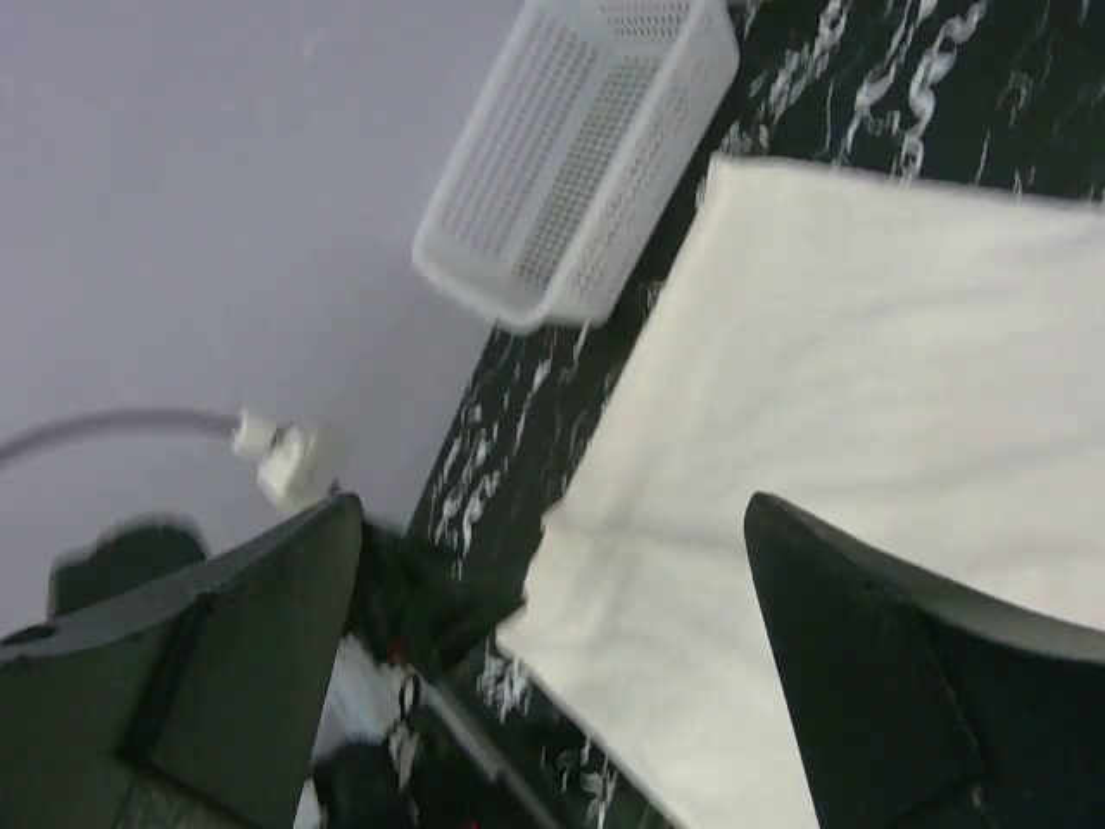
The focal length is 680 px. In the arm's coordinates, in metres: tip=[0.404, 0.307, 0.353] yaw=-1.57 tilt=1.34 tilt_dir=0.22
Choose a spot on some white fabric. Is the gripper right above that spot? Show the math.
White fabric: at (869, 349)
Spot straight below the gripper: (972, 618)
Error right in the image ≈ -0.025 m
Error up in the image ≈ 0.177 m
Image right, in the arm's axes = (cos(yaw), sin(yaw)) = (cos(-1.57), sin(-1.57)) = (0.001, -1.000)
Image up, in the arm's axes = (-sin(yaw), cos(yaw)) = (1.000, 0.001)
Move = error right × image right + error up × image up = -0.025 × (0.001, -1.000) + 0.177 × (1.000, 0.001) = (0.177, 0.025) m
Goal = tip + move = (0.404, 0.307) + (0.177, 0.025) = (0.581, 0.332) m
Distance to move = √(0.177² + 0.025²) = 0.179 m
Lined up (within 0.02 m)? 0.179 ≥ 0.02, so no
